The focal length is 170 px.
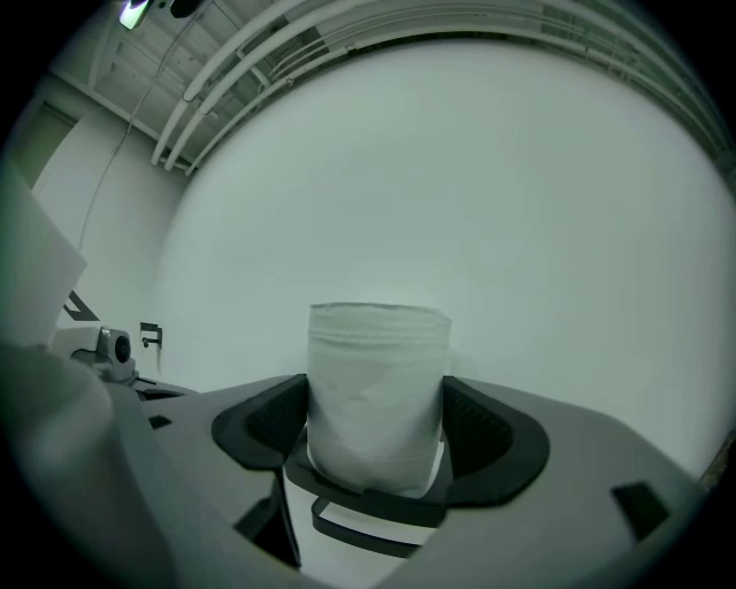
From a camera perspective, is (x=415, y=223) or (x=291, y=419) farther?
(x=415, y=223)

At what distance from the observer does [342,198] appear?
0.218 meters

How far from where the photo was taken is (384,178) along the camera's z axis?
0.660ft

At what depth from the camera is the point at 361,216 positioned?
0.657 ft

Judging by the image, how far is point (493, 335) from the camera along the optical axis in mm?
129

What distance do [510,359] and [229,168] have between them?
2.831ft

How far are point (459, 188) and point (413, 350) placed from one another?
18.9cm

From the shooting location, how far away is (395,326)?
0.239 feet

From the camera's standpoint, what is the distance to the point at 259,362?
21.3 centimetres

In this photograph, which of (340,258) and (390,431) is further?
(340,258)

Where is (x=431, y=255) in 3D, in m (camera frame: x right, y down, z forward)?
(0.061, -0.036, 0.162)

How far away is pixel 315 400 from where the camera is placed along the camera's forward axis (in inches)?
3.06

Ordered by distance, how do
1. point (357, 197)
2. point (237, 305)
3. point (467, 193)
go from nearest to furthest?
1. point (467, 193)
2. point (357, 197)
3. point (237, 305)

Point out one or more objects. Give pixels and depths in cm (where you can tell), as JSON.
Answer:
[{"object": "dark holder bar", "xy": [362, 507]}, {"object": "roll", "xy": [376, 391], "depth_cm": 6.7}]

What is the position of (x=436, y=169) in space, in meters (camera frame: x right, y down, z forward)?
(0.082, -0.151, 0.179)

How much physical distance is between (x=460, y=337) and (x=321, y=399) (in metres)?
0.122

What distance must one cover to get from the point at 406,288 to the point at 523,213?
149 millimetres

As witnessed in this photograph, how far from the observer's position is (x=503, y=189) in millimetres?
146
